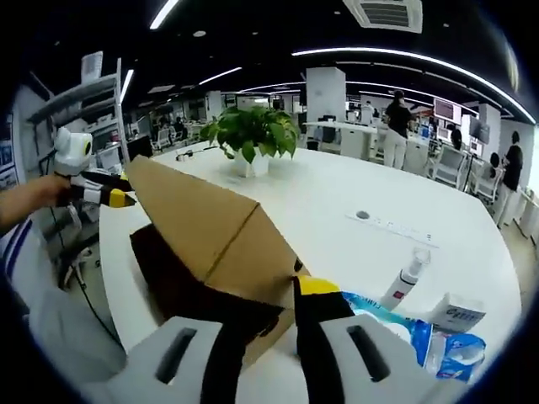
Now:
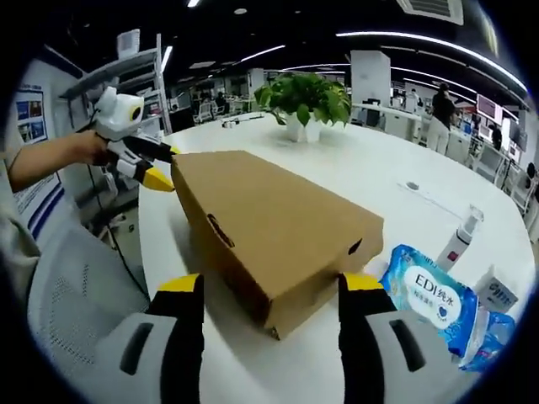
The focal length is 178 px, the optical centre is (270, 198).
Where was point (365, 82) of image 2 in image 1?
[321, 99]
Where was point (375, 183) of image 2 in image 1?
[321, 218]
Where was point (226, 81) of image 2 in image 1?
[184, 105]
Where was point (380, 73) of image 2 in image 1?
[335, 89]
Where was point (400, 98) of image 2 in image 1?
[356, 112]
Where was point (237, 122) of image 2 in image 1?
[191, 154]
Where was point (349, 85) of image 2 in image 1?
[305, 103]
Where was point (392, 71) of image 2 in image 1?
[348, 85]
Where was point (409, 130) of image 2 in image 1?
[365, 142]
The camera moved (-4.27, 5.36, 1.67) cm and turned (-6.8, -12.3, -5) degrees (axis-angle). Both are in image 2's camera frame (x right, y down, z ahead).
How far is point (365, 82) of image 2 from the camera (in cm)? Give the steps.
In image 1: (321, 99)
Lens distortion: too large to triangulate
Depth ~ 388.5 cm
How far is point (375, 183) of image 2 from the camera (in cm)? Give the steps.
In image 1: (321, 218)
Lens distortion: too large to triangulate
Depth ~ 38.7 cm
